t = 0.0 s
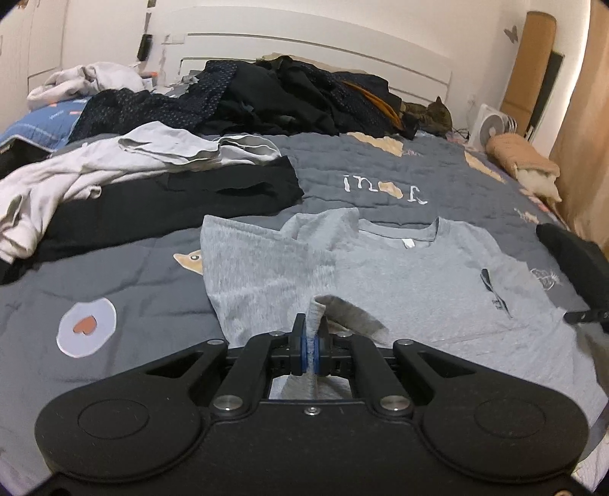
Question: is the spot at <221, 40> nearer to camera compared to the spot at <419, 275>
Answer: no

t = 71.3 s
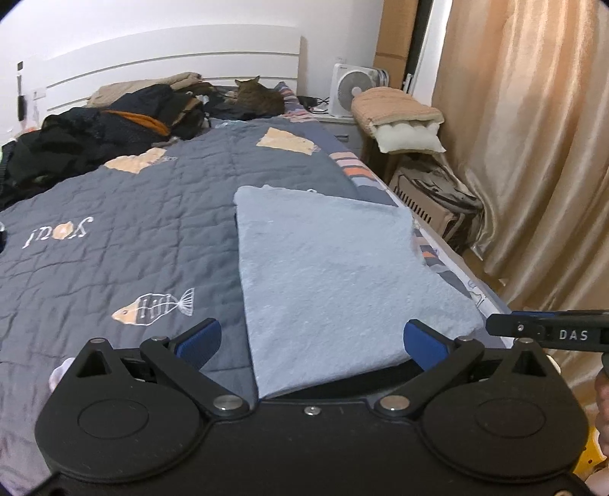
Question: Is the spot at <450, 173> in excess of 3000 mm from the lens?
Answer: no

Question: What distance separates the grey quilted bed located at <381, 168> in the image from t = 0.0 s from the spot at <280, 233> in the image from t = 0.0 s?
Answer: about 448 mm

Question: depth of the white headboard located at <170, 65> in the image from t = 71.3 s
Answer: about 1262 mm

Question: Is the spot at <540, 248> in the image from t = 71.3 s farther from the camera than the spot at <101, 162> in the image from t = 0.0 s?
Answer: yes

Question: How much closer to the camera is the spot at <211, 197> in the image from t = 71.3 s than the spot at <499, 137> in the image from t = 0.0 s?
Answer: 844 mm

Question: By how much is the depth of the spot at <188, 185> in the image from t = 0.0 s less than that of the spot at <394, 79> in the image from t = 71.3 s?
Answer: 1057 mm

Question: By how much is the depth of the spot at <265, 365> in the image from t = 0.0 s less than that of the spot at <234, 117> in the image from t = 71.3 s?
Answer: 1026 mm

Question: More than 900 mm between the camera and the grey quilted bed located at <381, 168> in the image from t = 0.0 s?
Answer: no

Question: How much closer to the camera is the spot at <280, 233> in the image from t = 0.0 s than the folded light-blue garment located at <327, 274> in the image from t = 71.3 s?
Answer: 49 mm

